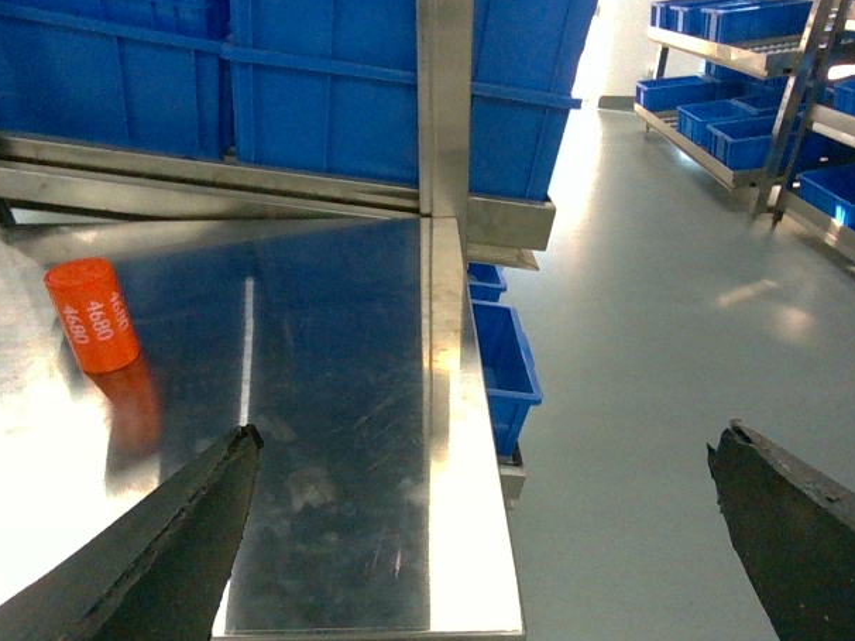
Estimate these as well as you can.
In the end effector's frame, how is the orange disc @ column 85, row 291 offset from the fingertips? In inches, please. 10.9 in to the left, 5.1 in down, 11.8 in forward
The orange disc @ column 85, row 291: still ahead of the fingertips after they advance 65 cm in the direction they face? no
